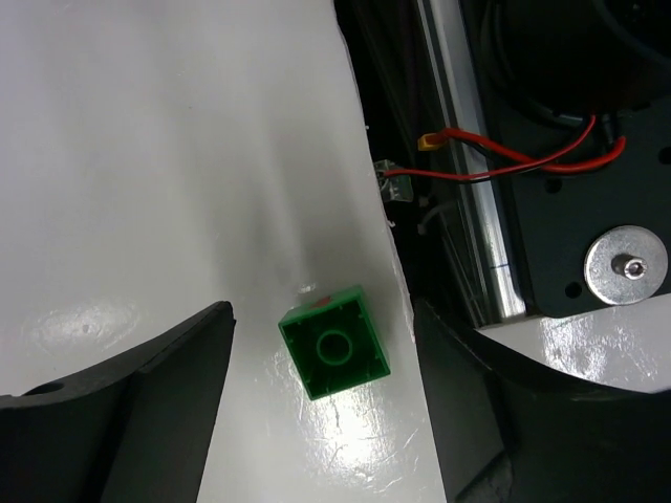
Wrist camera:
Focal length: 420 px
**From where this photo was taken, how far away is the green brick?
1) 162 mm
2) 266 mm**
1

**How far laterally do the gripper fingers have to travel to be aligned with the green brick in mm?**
right: 2 mm

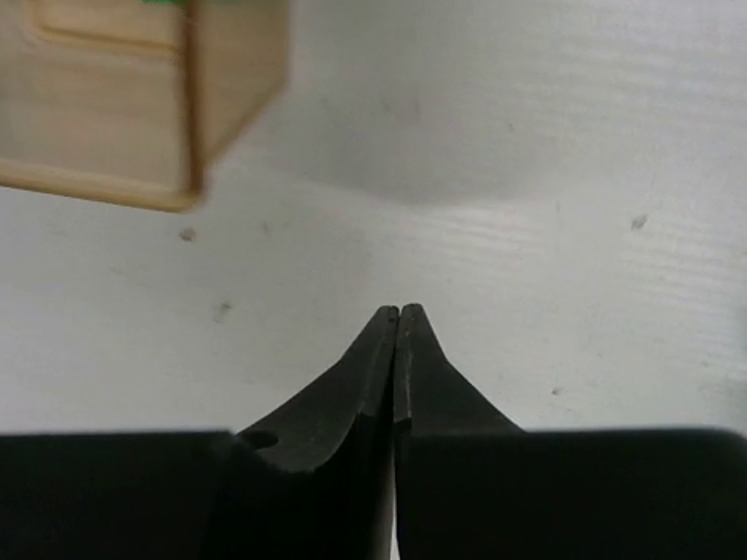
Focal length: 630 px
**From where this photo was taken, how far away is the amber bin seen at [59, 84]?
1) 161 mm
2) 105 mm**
1

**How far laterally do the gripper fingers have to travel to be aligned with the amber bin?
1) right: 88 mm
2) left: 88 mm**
2

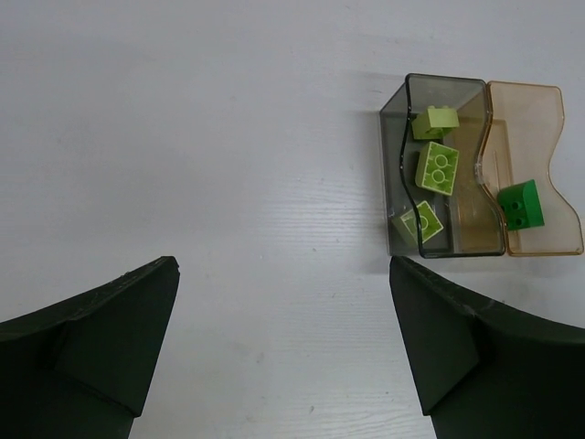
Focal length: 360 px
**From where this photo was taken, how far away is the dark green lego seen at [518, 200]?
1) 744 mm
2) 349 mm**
2

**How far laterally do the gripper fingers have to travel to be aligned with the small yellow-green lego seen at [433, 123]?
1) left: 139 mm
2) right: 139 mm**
2

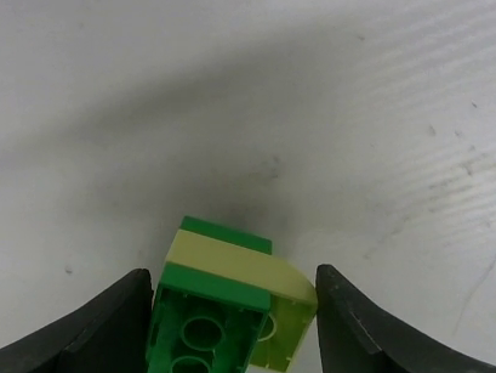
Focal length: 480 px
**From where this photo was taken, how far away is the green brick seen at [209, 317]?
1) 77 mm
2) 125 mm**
2

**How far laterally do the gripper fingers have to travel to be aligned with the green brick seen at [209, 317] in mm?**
left: 6 mm

